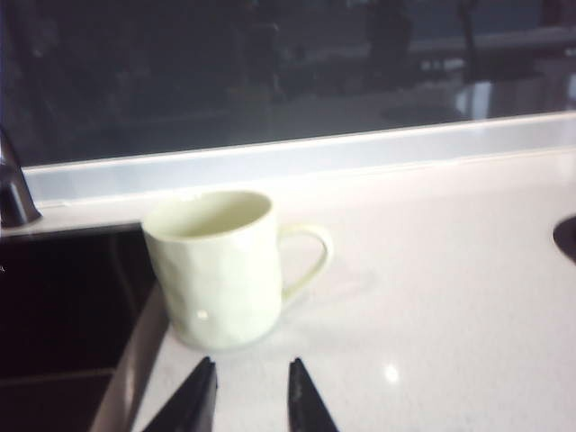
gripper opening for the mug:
0.12 m
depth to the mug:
0.26 m
